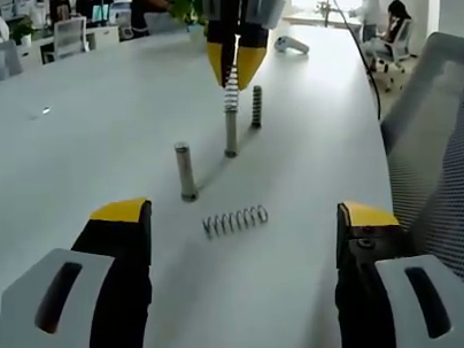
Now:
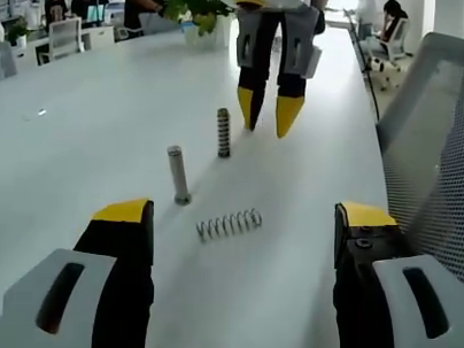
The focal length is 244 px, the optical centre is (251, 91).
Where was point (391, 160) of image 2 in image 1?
[395, 161]
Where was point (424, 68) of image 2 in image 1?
[428, 68]
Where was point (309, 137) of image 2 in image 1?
[314, 135]
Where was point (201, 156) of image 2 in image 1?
[207, 155]
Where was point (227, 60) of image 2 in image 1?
hidden
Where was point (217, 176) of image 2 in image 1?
[223, 173]
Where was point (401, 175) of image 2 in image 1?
[404, 174]
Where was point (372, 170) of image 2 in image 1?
[376, 169]
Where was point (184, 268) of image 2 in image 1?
[189, 264]
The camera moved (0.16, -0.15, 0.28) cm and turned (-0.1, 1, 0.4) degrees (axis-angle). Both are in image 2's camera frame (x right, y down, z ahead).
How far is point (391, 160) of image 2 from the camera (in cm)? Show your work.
Same point in image 1: (395, 161)
Lens distortion: too large to triangulate
Depth by eye ≈ 26.8 cm
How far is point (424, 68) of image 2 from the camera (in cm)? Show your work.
Same point in image 1: (428, 68)
Lens distortion: too large to triangulate
Depth by eye ≈ 27.5 cm
